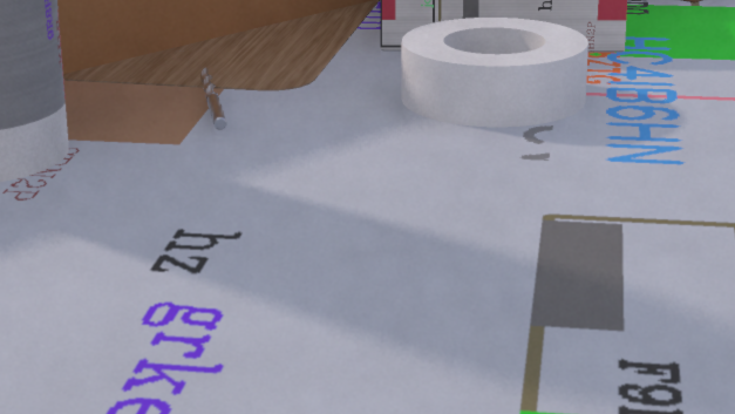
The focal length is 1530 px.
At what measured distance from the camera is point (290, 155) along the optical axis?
439mm

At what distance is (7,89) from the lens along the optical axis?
16.24 inches

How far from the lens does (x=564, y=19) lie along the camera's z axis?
1.750ft

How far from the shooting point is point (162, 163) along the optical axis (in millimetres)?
433

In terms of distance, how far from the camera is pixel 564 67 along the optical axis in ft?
1.517

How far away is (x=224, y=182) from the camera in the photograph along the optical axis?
41.9 cm

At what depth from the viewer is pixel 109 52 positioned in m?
0.528
